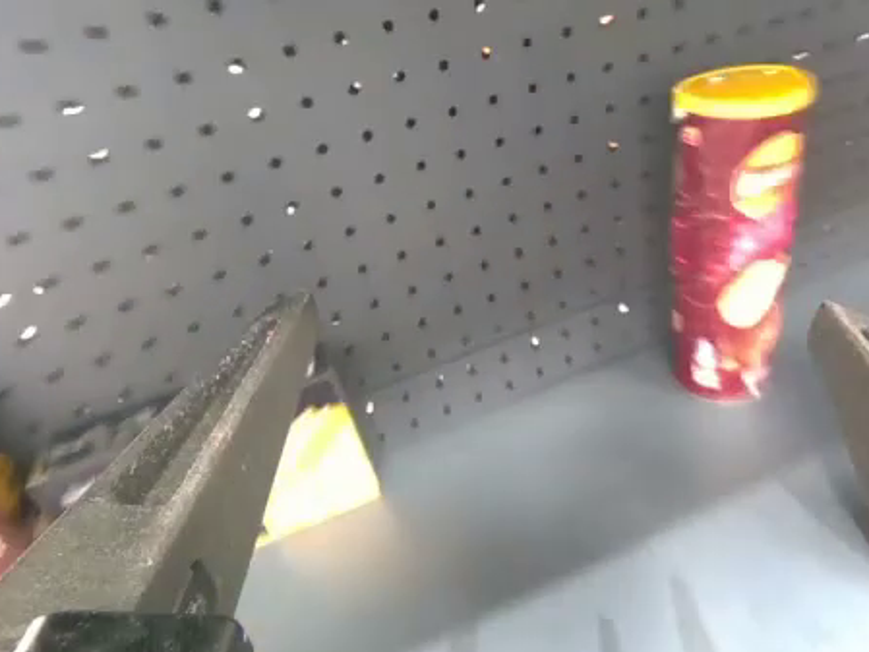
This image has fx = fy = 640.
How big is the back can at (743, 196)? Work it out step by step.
Actual size ≈ 21.1 cm
Edge pixels: (743, 66), (743, 397)
Apparent size = 397 - 66 = 331 px
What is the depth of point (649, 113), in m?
0.404
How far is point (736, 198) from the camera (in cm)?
35.5
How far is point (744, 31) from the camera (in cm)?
40.1
